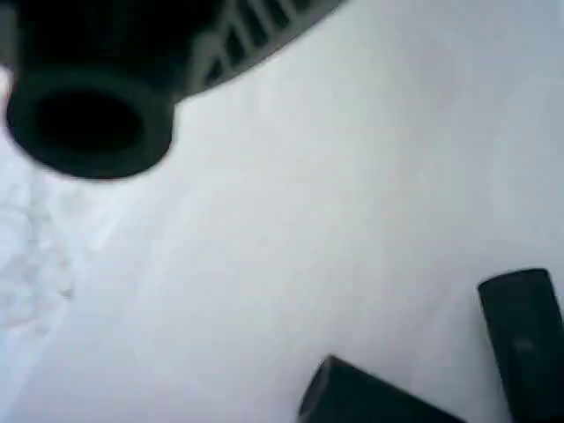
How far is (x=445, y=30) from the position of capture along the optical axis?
20.2 cm

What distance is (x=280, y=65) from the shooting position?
208mm

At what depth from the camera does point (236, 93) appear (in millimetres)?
213

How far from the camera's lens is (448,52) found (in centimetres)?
20.5

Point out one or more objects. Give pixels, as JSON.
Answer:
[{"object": "black sleeve", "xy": [88, 122]}]

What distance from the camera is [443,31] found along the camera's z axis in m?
0.202
